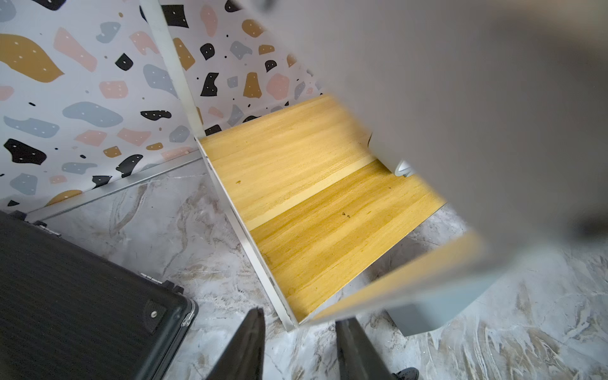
Prompt: I need the actual distance from the point at x=150, y=215 to the point at x=371, y=240, not the on-screen one.
a. 35 cm
b. 20 cm
c. 7 cm
d. 12 cm
Response: a

Prompt: The point at x=264, y=38: more than 60 cm from the lens or not?
a. Yes
b. No
Response: b

Prompt: distance camera the point at x=231, y=46
a. 56 cm
b. 92 cm
c. 21 cm
d. 34 cm
Response: d

Prompt: What depth would a depth sensor at the camera report for the point at x=244, y=113?
a. 31 cm
b. 45 cm
Response: b

